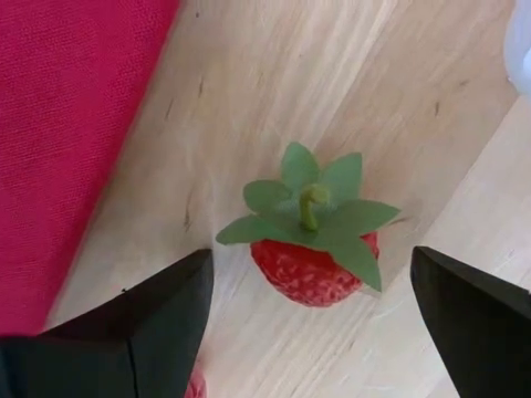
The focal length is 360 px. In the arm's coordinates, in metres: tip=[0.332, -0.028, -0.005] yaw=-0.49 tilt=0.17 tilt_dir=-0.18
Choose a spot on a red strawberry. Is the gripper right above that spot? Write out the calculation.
Red strawberry: at (301, 270)
Going straight down, the gripper lands at: (311, 261)
Error right in the image: about -0.009 m
Error up in the image: about 0.011 m, after correcting for the viewing angle (in raw pixels, the point is below the landing spot)
Image right, in the arm's axes = (cos(yaw), sin(yaw)) = (cos(-0.49), sin(-0.49)) = (0.882, -0.471)
Image up, in the arm's axes = (-sin(yaw), cos(yaw)) = (0.471, 0.882)
Move = error right * image right + error up * image up = -0.009 * (0.882, -0.471) + 0.011 * (0.471, 0.882) = (-0.003, 0.014) m
New position = tip + move = (0.332, -0.028) + (-0.003, 0.014) = (0.329, -0.014) m
Distance to move = sqrt((-0.003)^2 + 0.014^2) = 0.014 m
Lined up (within 0.02 m)? 0.014 < 0.02, so yes
